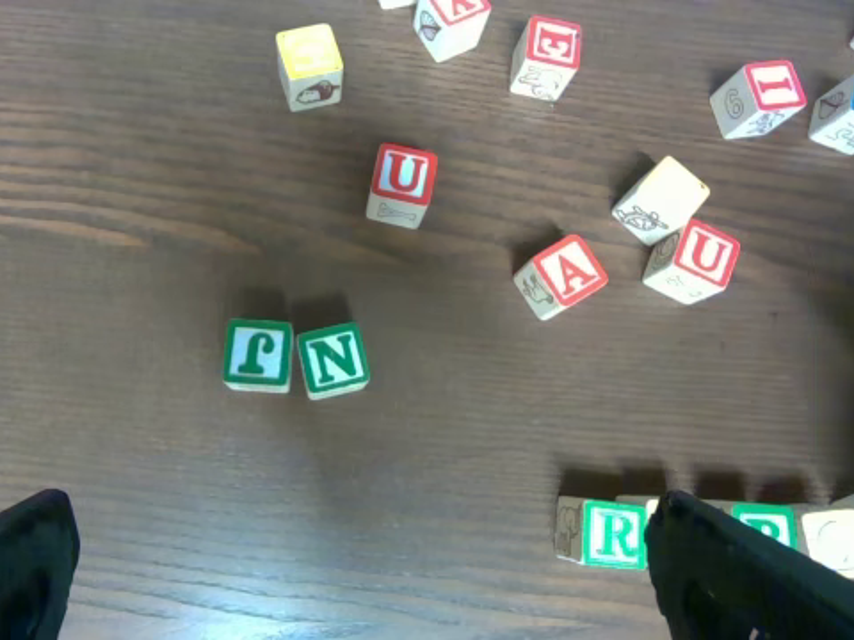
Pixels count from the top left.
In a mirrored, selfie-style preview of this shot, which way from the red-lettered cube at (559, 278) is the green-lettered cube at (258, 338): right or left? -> Right.
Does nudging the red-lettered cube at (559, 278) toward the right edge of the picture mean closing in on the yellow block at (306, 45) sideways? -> No.
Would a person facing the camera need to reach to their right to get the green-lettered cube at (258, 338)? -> Yes.
